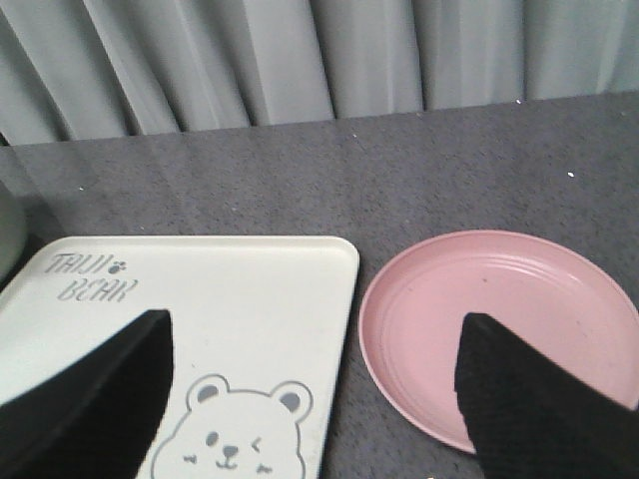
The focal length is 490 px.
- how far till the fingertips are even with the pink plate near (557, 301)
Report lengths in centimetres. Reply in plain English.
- The approach-axis offset between the TCP and the pink plate near (557, 301) is 24.7 centimeters.
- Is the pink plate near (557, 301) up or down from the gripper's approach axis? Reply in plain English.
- In gripper coordinates, pointing straight at the pink plate near (557, 301) requires the gripper to move down.
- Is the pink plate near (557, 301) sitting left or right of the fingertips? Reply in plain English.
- To line up with the pink plate near (557, 301), the gripper must shift right.
